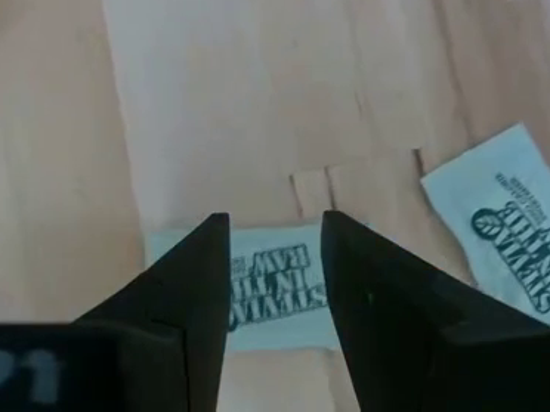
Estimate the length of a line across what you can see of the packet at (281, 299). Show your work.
Physical size ~ 3.3 cm
Opposite edges: (279, 227), (283, 348)
Size in the image = sqrt((283 - 279)**2 + (348 - 227)**2) = 121 px
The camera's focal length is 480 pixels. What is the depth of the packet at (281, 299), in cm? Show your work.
Depth = focal length * physical size / size in the image = 480 * 3.3 / 121 = 13.1 cm
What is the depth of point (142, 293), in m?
0.067
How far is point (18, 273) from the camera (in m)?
0.133
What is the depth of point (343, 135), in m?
0.137
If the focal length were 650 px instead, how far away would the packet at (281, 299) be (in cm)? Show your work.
Depth = focal length * physical size / size in the image = 650 * 3.3 / 121 = 17.7 cm
